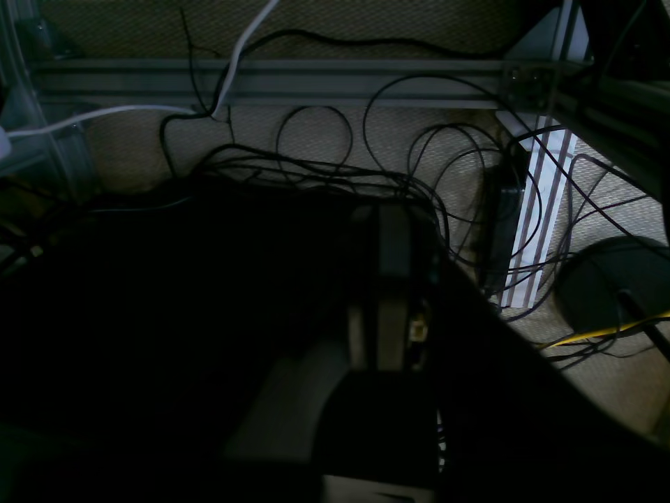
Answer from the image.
[request] Is the spot at pixel (x=651, y=173) nearer to the point the photo was taken from than the spot at pixel (x=166, y=64)? Yes or no?
[reply] Yes
[request] Is the spot at pixel (x=546, y=181) at a shallower depth than the spot at pixel (x=246, y=133)? Yes or no?
[reply] Yes
[request] How far into the scene is the spot at pixel (x=592, y=267), counting from the camera?
[reply] ~617 mm
[request] Work out how far the spot at pixel (x=214, y=147) is from the camera's viewpoint.
[reply] ~705 mm
[request] depth of the spot at pixel (x=299, y=156)
[reply] ~678 mm
[request] Between the spot at pixel (x=299, y=156) and the spot at pixel (x=651, y=173), what's the distance?
[reply] ~537 mm
